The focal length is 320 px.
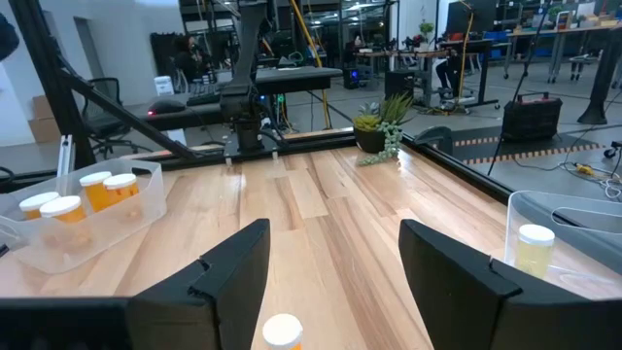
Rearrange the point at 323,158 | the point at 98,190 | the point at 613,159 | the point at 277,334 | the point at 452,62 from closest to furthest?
the point at 277,334 < the point at 98,190 < the point at 323,158 < the point at 613,159 < the point at 452,62

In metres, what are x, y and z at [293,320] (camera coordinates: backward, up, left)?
(-0.222, -0.102, 0.011)

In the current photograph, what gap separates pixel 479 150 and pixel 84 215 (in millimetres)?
3077

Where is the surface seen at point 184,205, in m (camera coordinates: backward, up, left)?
(-0.539, -0.050, 0.215)

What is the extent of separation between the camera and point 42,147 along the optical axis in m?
3.702

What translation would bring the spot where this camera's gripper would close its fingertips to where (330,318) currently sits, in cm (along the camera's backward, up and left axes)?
(-18.6, -11.5, -1.0)

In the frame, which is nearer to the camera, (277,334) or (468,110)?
(277,334)

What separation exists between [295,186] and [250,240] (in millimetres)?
496

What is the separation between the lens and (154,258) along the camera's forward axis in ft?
1.330

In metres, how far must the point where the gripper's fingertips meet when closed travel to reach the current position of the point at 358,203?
0.399

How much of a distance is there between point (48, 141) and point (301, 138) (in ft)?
14.945

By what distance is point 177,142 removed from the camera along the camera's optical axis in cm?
73.3

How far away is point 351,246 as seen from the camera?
399mm

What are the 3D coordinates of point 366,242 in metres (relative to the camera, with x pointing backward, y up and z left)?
(-0.403, -0.085, -0.074)

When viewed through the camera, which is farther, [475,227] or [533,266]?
[475,227]

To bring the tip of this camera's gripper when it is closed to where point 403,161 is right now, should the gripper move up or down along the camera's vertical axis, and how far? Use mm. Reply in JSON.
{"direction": "up", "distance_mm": 48}

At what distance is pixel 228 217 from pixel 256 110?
0.302 meters

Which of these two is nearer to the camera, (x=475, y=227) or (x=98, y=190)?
(x=475, y=227)

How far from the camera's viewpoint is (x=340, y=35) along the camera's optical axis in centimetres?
446.5

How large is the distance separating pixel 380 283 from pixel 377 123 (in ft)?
1.382

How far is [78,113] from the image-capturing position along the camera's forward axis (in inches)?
25.61

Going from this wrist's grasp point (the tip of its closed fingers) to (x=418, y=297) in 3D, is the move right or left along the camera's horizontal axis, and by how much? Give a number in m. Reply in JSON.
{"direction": "right", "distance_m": 0.022}

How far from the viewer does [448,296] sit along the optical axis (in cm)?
7.7

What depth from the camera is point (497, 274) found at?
0.067 metres

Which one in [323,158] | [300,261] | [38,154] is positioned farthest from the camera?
[38,154]

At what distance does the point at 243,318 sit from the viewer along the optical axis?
0.075 m

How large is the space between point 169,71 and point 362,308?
492.0cm
